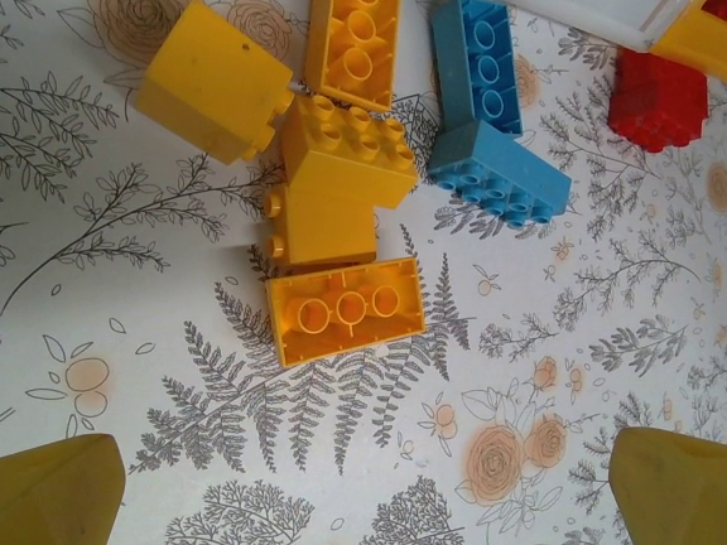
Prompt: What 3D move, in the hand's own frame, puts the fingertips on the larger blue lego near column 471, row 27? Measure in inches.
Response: Right by 2.0 inches, then up by 3.0 inches, then forward by 7.3 inches.

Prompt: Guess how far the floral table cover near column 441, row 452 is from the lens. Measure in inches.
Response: 9.3 inches.

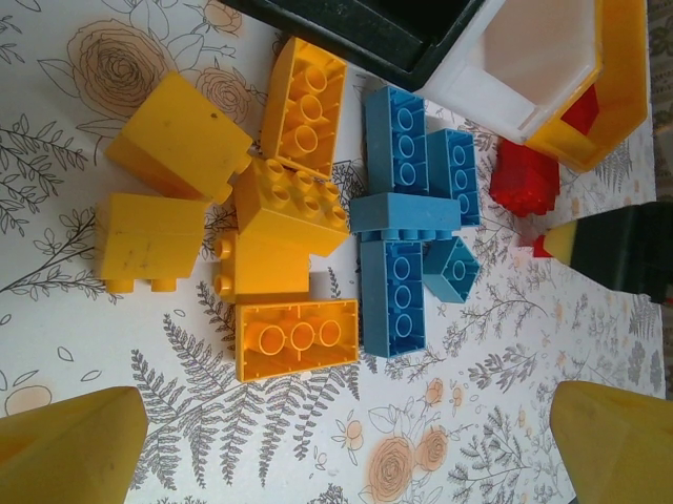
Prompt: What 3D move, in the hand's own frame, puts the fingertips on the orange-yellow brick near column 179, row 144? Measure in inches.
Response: Left by 2.3 inches, then up by 1.7 inches, then forward by 3.1 inches.

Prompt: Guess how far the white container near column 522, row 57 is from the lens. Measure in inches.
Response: 12.2 inches.

